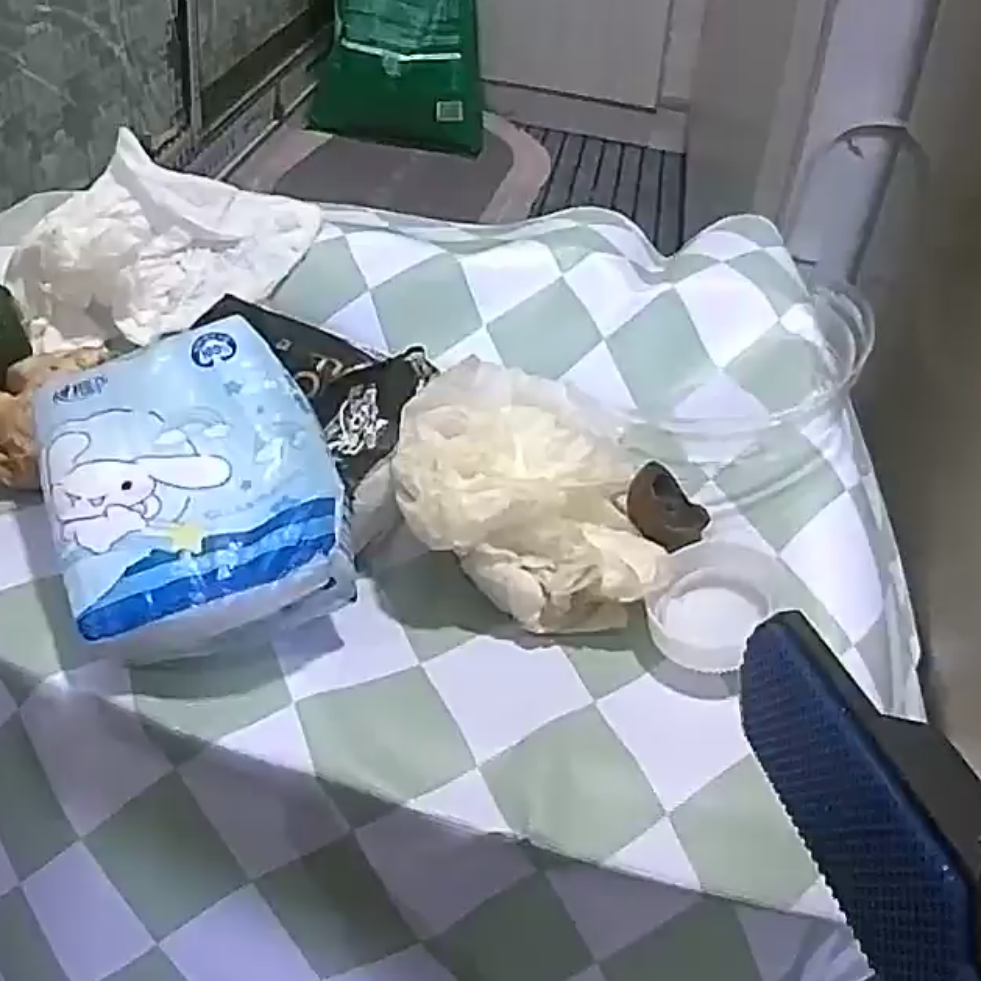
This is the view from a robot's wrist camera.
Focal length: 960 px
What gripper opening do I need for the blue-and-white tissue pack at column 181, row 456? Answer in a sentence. The physical width of the blue-and-white tissue pack at column 181, row 456 comes out to 0.058m.
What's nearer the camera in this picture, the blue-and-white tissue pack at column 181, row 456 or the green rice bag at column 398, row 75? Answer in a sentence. Looking at the blue-and-white tissue pack at column 181, row 456 and the green rice bag at column 398, row 75, what sits nearer the lens is the blue-and-white tissue pack.
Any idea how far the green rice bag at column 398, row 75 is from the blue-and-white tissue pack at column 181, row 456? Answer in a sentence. The Euclidean distance from the green rice bag at column 398, row 75 to the blue-and-white tissue pack at column 181, row 456 measures 1.239m.
